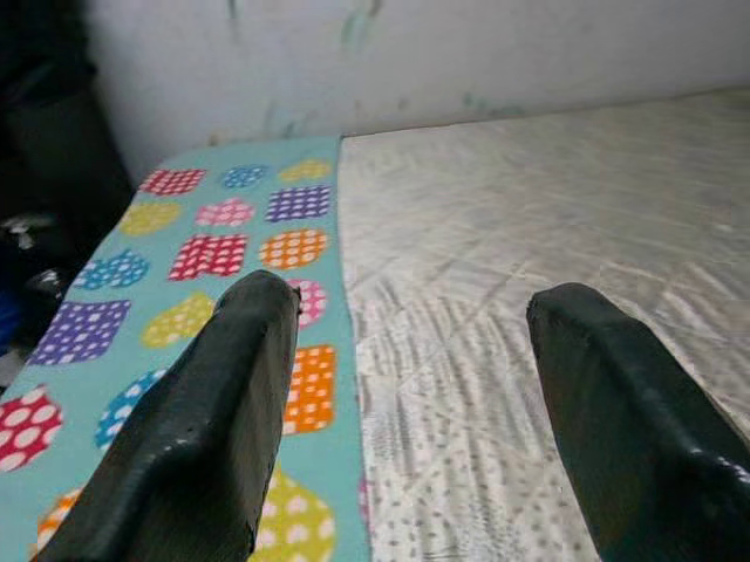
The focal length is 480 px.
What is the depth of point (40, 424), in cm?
59.9
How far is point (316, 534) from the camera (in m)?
0.450
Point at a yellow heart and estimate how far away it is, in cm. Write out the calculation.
Location: (144, 219)
Edge pixels: (122, 219), (175, 219)
Apparent span = 175 − 122 = 53 px
Physical span ≈ 11.3 cm
Depth = focal length × physical span / apparent span = 480 × 11.3 / 53 = 102.3 cm
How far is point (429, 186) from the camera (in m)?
1.023
